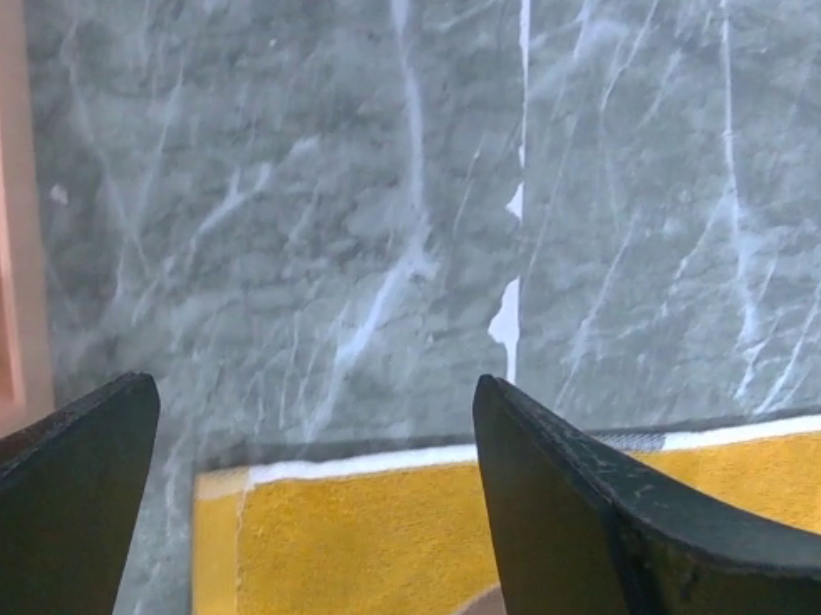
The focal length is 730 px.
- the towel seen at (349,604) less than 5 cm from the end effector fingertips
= Nope
